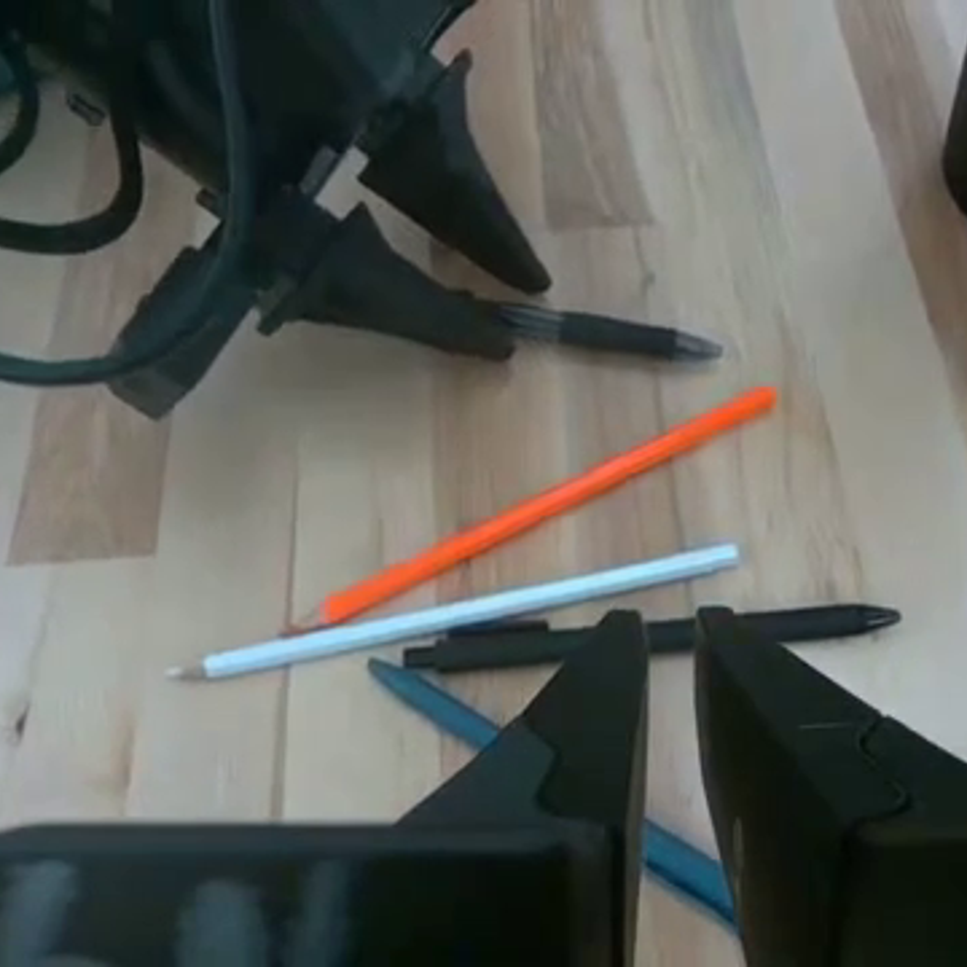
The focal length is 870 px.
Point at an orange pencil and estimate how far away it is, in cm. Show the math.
Pixel: (753, 404)
Endpoints: (321, 616), (774, 393)
Span in the image = √((774 - 321)² + (616 - 393)²) = 505 px
Actual span ≈ 16.2 cm
Distance = focal length · actual span / span in the image = 870 · 16.2 / 505 = 27.9 cm
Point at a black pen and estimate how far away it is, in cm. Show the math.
Pixel: (586, 331)
Endpoints: (499, 316), (721, 353)
Span in the image = √((721 - 499)² + (353 - 316)²) = 225 px
Actual span ≈ 7.9 cm
Distance = focal length · actual span / span in the image = 870 · 7.9 / 225 = 30.5 cm
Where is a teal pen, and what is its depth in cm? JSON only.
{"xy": [675, 860], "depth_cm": 23.2}
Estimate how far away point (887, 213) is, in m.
0.330
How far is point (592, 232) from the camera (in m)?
0.325
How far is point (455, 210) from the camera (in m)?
0.295
